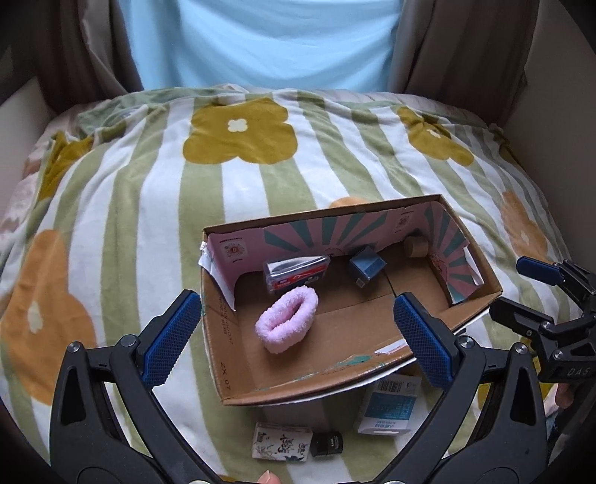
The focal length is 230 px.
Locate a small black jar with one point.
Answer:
[327,443]

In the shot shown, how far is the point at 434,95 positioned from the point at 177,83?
110.3cm

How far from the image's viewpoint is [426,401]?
8.39 inches

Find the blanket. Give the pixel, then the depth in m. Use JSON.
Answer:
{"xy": [149, 209], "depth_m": 0.297}

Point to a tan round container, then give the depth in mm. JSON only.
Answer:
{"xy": [415, 246], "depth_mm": 314}

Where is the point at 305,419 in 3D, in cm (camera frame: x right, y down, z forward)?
(0.8, 22.7, 20.1)

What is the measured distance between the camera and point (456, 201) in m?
0.426

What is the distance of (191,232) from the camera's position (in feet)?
0.991

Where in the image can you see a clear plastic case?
[296,274]

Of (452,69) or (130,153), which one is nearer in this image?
(130,153)

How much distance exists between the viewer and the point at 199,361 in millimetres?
223

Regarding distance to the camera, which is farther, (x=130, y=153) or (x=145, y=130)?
(x=145, y=130)

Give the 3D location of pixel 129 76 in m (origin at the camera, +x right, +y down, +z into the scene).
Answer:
(-0.634, -0.568, 0.538)

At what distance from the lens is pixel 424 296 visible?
0.292m

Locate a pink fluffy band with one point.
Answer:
[287,320]

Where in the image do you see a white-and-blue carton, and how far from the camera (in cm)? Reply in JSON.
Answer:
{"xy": [389, 410], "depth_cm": 19.5}

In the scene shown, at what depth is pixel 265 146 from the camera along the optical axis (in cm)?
44.4

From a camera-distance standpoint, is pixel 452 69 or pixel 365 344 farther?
pixel 452 69

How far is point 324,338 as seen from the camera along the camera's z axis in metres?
0.257

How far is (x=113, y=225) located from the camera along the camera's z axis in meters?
0.266

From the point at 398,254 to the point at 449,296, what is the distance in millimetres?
109

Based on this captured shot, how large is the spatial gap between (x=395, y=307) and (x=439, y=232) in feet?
0.813

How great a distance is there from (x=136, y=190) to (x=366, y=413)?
0.458 metres
